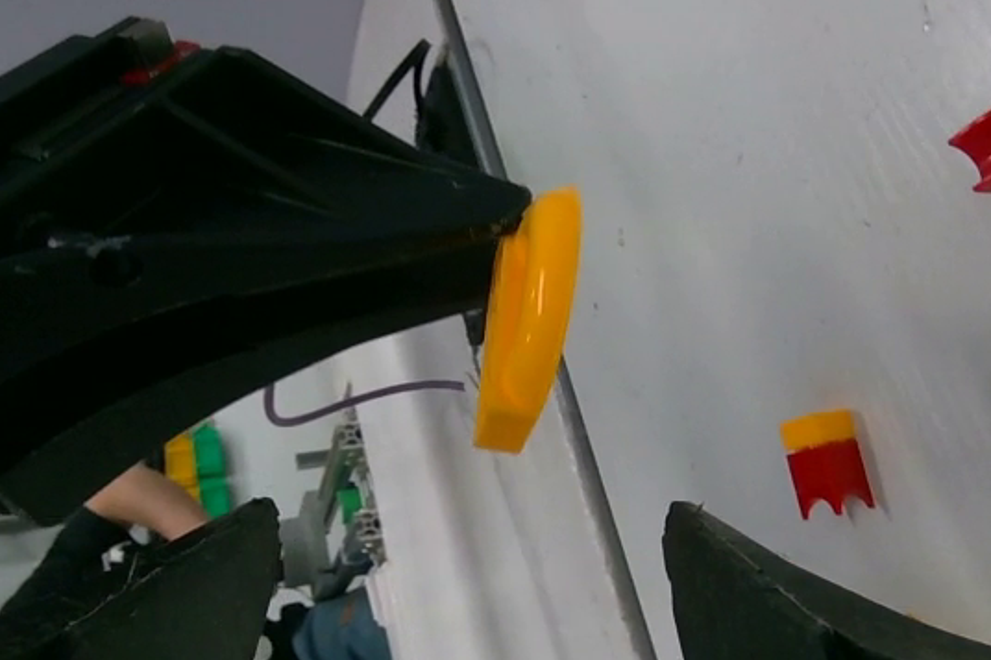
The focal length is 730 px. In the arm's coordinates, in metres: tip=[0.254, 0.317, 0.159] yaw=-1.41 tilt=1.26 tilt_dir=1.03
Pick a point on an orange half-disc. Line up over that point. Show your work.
Orange half-disc: pixel (527, 317)
Spot straight below the gripper: (957, 446)
Gap right in the picture ≈ 0.012 m (measured in the arm's xy plane; from this camera angle, the point appears left of the landing spot)
Gap up in the picture ≈ 0.041 m
Picture right, in the arm's axes = (cos(yaw), sin(yaw)) = (cos(-1.41), sin(-1.41)) = (0.160, -0.987)
Picture up, in the arm's axes = (-sin(yaw), cos(yaw)) = (0.987, 0.160)
Move = gap right × picture right + gap up × picture up = 0.012 × (0.160, -0.987) + 0.041 × (0.987, 0.160) = (0.042, -0.005) m
Target = tip + move = (0.254, 0.317) + (0.042, -0.005) = (0.296, 0.312) m
Length of the move = √(0.042² + (-0.005)²) = 0.042 m
Lined up before moving (within 0.02 m)? 0.042 ≥ 0.02, so no
